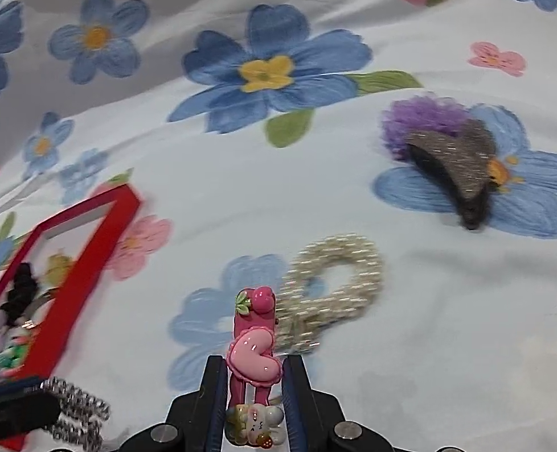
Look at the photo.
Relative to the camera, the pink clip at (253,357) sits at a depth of 11.3 centimetres.
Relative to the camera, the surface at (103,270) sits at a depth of 29.8 centimetres.
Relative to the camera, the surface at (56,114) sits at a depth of 53.5 centimetres.
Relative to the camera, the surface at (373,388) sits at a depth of 14.9 centimetres.
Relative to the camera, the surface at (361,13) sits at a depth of 43.7 centimetres.
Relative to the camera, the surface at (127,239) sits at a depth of 32.1 centimetres.
